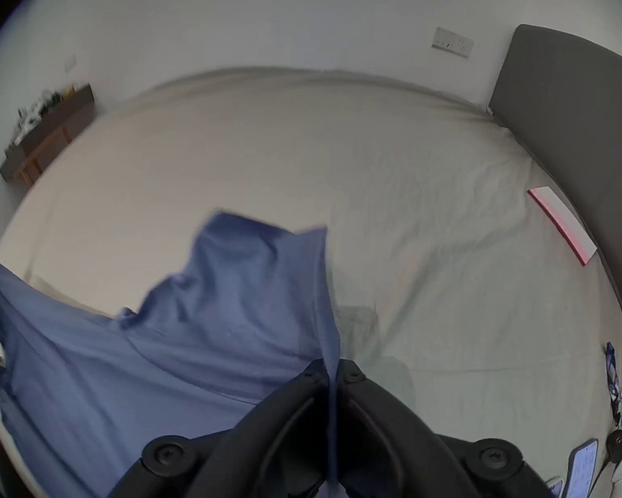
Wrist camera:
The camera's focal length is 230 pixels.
What's the length of the vector from the surface at column 473, row 346 to the surface at column 257, row 235? Approx. 0.239 m.
Find the depth of the surface at column 165, row 400. Approx. 0.141 m.
what is the distance from camera to the surface at column 527, row 161 minus the distance to the surface at column 473, row 346 Approx. 0.280 m.
Let me know the depth of the surface at column 375, row 310. Approx. 0.198 m.
Length of the straight line joining the surface at column 375, row 310 and the surface at column 242, row 247? Approx. 0.138 m.
How far is the surface at column 242, row 247 from me, looking through this camera? Approx. 0.216 m.
